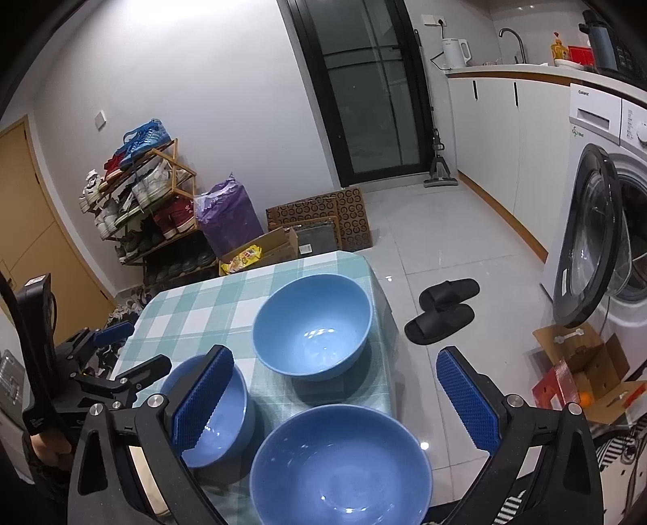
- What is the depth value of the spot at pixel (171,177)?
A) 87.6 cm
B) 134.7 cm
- A) 87.6 cm
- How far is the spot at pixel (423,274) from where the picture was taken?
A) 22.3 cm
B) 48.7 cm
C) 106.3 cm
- C) 106.3 cm
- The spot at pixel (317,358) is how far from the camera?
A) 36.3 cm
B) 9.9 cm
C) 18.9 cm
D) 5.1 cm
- A) 36.3 cm
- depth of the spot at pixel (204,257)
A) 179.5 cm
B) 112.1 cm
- B) 112.1 cm
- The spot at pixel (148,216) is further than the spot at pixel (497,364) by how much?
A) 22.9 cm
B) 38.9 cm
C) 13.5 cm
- B) 38.9 cm
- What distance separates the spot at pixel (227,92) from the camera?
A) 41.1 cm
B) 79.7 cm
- B) 79.7 cm
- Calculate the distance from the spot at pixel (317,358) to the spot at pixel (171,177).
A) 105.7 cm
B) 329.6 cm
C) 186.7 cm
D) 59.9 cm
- A) 105.7 cm
